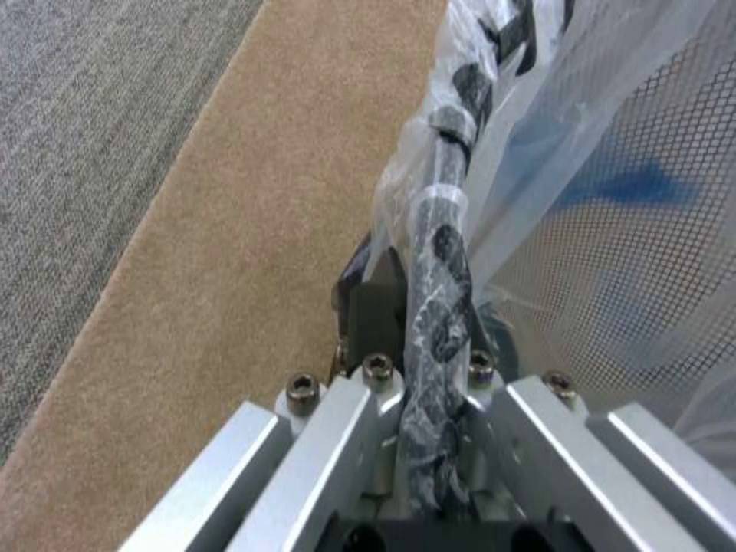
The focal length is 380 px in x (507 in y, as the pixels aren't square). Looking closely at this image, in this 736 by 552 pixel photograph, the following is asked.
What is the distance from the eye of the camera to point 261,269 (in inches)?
17.30

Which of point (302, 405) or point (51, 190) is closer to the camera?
point (302, 405)

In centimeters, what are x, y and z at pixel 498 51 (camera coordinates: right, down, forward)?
(4.2, -5.5, 11.9)

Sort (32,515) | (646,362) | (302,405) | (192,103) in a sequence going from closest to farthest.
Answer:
(302,405), (646,362), (32,515), (192,103)

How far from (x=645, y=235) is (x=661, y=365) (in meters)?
0.052

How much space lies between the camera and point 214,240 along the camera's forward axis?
43.8 centimetres

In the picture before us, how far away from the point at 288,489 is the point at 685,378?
0.210m

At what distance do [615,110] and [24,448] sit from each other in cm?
50.5

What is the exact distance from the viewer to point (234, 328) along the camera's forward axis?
1.359 ft

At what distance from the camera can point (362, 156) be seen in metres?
0.512

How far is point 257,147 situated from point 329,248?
13.9 centimetres

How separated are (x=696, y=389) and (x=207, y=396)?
392 millimetres

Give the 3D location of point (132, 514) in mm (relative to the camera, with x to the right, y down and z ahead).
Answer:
(-221, 165, 347)

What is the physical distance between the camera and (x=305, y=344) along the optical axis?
425 millimetres

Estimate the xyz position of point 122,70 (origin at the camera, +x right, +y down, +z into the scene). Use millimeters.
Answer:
(-320, -204, 481)

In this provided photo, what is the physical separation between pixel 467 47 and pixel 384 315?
0.068 meters

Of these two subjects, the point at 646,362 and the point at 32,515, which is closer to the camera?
the point at 646,362

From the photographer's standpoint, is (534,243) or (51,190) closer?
(534,243)

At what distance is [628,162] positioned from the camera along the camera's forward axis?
19.3cm

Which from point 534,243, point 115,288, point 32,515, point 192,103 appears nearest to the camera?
point 534,243

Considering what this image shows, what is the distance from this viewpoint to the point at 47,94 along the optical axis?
45.2 centimetres

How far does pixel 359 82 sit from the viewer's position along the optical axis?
21.56 inches

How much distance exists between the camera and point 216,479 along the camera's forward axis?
72 millimetres
